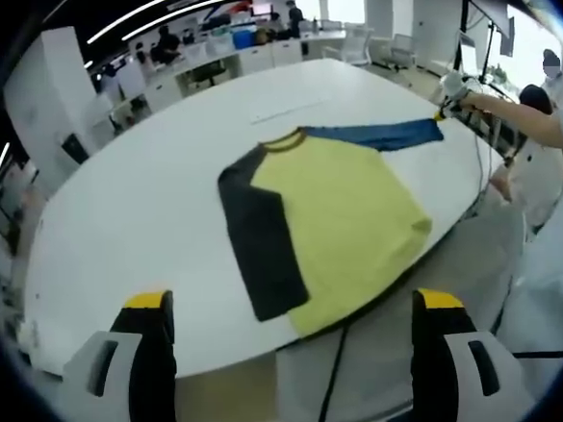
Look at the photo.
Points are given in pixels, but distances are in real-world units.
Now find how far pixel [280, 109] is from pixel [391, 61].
3.34m

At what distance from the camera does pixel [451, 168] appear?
0.39m

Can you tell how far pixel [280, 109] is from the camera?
0.64m

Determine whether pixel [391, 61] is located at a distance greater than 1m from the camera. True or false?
true

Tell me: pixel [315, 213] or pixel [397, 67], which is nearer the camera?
pixel [315, 213]

